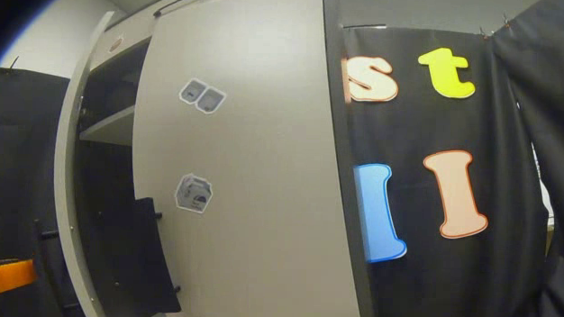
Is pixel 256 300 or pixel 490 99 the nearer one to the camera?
pixel 256 300

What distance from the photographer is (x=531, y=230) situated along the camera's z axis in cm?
63.1

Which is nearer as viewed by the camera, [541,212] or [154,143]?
[154,143]

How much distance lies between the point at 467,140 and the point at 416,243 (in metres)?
0.424

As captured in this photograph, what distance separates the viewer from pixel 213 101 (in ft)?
1.117

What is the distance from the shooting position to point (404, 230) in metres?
0.756

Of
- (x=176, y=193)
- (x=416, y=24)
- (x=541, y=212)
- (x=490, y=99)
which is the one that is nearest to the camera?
(x=176, y=193)

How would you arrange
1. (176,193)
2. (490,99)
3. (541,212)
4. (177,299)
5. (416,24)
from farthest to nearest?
(416,24) → (490,99) → (541,212) → (176,193) → (177,299)

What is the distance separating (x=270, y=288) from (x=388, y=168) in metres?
0.588

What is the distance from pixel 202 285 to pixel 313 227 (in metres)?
0.162

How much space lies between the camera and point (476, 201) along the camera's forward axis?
733mm

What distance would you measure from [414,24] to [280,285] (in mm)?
1215

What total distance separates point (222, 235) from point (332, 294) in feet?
0.477

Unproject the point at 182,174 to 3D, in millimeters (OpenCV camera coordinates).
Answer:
(-120, 15, 334)

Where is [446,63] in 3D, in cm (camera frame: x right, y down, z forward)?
(55.9, -44.2, 91.2)

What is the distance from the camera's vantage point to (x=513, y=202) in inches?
27.25

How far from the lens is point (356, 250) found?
0.935 feet

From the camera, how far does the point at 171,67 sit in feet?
1.198

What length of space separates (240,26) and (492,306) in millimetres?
1057

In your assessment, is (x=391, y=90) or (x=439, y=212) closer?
(x=439, y=212)

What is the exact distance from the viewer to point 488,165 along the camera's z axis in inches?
29.97

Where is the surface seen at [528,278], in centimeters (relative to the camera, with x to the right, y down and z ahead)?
(77.2, 41.0, 59.2)

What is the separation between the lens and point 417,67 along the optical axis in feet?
3.028
